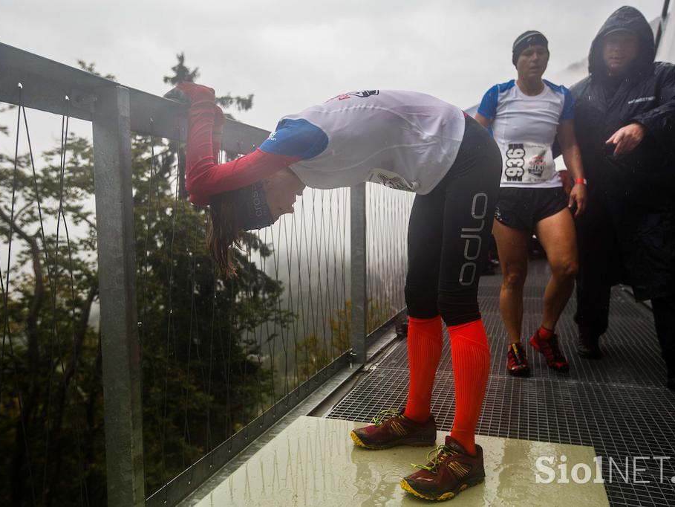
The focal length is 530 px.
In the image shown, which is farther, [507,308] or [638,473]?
[507,308]

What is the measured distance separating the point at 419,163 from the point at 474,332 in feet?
1.71

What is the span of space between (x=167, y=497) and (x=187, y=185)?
0.87 meters

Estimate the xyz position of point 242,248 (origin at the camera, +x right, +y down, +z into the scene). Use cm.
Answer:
(-27, -1, 151)

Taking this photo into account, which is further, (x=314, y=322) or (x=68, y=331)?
(x=68, y=331)

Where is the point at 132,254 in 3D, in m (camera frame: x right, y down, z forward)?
(-0.48, 0.00, 1.25)

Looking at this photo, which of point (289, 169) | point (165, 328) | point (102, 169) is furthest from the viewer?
point (165, 328)

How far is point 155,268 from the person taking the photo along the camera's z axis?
9.99 m

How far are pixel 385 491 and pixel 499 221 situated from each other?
5.09ft

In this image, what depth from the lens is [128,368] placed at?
1.25m

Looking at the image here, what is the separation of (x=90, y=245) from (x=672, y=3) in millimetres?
6653

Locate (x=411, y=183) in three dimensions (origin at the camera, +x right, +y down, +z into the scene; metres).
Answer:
(0.22, -0.21, 1.60)

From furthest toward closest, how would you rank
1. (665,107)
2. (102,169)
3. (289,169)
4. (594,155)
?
(594,155), (665,107), (289,169), (102,169)

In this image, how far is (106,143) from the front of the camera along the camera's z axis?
1214mm

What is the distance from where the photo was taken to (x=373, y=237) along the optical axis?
12.1 ft

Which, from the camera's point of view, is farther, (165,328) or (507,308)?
(165,328)

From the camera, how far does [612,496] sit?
1.49 m

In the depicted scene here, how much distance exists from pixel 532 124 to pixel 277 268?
1.43m

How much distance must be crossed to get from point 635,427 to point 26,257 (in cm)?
893

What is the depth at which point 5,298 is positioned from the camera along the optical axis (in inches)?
43.4

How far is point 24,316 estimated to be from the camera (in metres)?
8.78

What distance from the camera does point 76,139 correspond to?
8702 mm

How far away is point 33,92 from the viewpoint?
1094 millimetres
